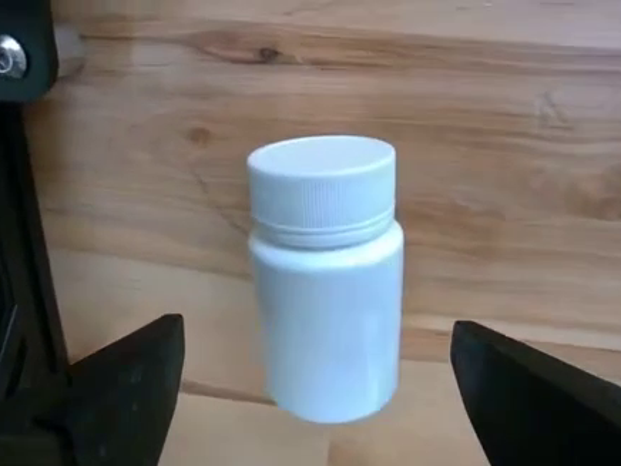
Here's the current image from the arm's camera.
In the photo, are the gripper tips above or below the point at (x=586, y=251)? Below.
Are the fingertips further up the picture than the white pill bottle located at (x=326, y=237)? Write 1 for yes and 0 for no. 0.
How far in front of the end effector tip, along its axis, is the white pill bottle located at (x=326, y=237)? 6 mm.
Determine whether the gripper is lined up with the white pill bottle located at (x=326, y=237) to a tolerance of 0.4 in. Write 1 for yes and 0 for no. 0
